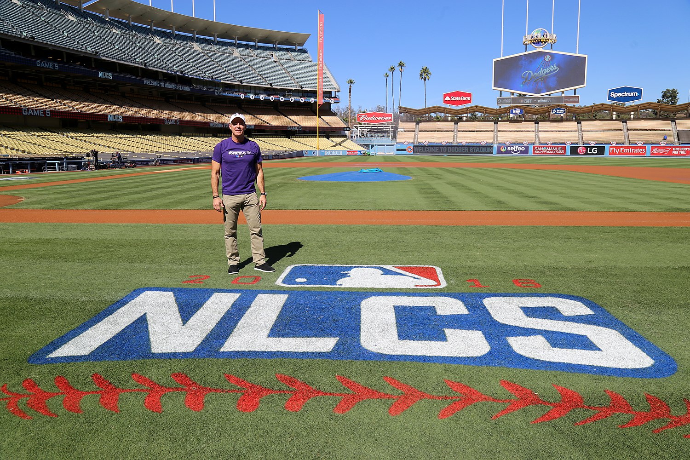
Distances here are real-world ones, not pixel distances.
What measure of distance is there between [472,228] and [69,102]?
4686cm

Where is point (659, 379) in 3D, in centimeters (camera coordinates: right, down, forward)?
(218, 104, 295)

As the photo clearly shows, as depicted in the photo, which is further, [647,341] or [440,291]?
[440,291]

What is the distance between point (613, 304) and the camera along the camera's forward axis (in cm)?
437

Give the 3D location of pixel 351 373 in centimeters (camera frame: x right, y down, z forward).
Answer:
(5, 104, 308)

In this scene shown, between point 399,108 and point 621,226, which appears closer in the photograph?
point 621,226

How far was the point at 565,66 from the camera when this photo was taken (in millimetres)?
62250

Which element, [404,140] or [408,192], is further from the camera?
[404,140]

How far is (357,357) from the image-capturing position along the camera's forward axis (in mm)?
3311

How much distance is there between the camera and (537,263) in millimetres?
5941

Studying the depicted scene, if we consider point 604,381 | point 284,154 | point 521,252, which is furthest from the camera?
point 284,154

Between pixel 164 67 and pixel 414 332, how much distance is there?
59926mm

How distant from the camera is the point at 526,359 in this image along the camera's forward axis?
323 cm

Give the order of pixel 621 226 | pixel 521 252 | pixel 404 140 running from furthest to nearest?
pixel 404 140
pixel 621 226
pixel 521 252

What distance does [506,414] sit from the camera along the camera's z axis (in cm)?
260

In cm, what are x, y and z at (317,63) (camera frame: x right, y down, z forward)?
(-490, -2928, 7494)

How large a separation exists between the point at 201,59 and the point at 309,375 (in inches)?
2673

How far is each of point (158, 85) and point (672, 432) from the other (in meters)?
58.0

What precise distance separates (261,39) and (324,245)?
247ft

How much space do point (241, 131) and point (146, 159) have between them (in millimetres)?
36186

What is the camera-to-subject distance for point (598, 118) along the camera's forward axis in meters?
69.1

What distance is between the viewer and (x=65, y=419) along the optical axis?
2.59 m

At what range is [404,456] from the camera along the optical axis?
2285 millimetres
